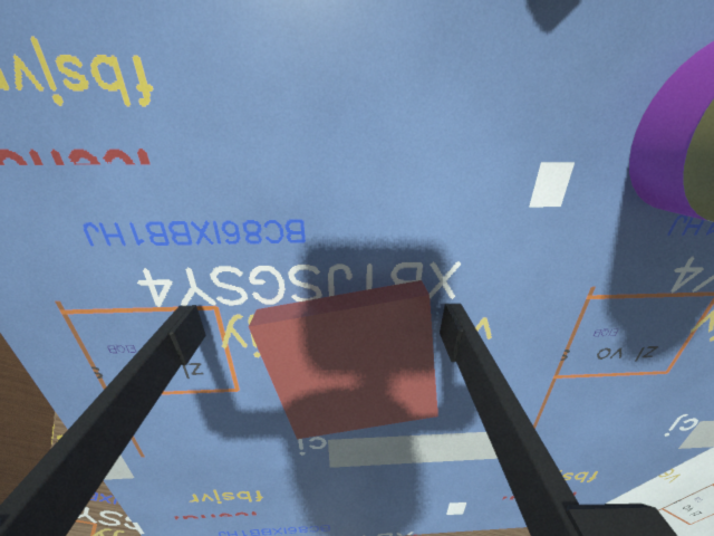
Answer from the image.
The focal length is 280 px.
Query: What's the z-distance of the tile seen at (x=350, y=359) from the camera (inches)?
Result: 3.9
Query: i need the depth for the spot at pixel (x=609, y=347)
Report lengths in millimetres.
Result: 117
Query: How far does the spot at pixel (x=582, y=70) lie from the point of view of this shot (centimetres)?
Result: 7.3
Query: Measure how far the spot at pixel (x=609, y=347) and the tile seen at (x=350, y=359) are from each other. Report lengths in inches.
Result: 4.3
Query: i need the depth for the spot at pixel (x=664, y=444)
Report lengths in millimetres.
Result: 150
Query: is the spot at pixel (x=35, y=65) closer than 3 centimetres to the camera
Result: no
